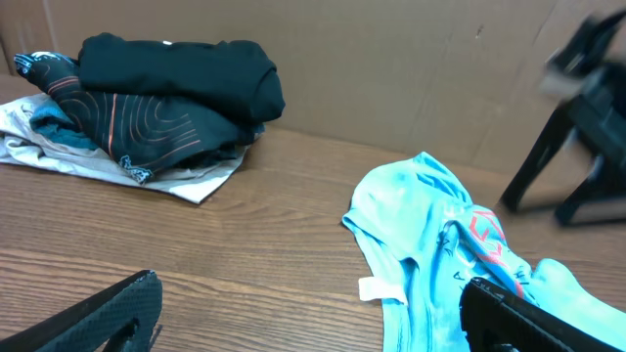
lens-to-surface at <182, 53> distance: 40.3 centimeters.
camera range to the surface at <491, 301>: 8.1 centimeters.
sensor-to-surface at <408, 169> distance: 53.9 centimeters.
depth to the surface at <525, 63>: 54.8 centimeters.
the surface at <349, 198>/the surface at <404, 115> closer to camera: The surface at <349, 198>.
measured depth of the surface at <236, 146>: 43.3 centimeters.
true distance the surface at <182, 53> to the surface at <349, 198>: 29.3 centimeters.
